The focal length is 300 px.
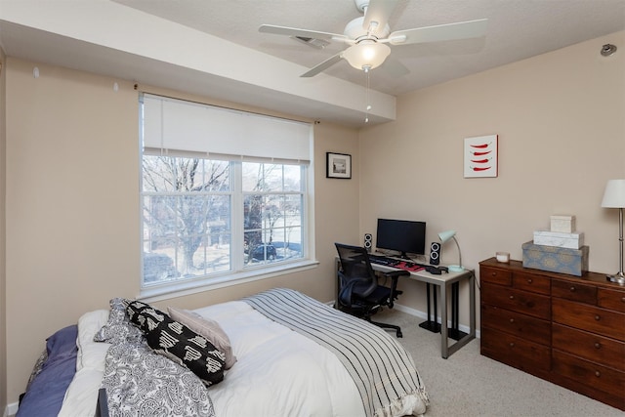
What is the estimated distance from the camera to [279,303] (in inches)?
102

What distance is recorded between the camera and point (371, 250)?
4098 millimetres

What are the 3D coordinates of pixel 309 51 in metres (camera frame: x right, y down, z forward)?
(-0.03, -1.32, 2.54)

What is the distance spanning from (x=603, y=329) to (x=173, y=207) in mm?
3492

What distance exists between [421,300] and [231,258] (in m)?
2.28

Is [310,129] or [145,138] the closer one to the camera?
[145,138]

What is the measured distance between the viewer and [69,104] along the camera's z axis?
2225 mm

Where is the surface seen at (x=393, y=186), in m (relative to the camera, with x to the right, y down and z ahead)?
(1.03, -0.29, 3.87)

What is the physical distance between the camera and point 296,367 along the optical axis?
164 cm

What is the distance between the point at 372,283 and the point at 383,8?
240 cm

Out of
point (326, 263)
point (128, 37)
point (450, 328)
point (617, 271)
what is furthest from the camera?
point (326, 263)

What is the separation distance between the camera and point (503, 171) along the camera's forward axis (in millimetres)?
2943

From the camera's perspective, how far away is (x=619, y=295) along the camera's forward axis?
2.06 meters

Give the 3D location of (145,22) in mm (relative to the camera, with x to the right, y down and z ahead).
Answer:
(-1109, -1236, 2016)

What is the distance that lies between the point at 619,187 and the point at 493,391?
1.73 meters

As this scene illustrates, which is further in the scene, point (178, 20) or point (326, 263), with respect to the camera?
point (326, 263)

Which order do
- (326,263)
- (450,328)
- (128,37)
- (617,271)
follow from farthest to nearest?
(326,263)
(450,328)
(617,271)
(128,37)

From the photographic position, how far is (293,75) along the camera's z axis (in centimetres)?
278

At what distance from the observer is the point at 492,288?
2.68 metres

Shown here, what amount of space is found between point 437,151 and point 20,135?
12.1 feet

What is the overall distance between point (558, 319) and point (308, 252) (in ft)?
8.07

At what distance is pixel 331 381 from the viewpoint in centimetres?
165

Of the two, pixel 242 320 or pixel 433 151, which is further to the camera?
pixel 433 151
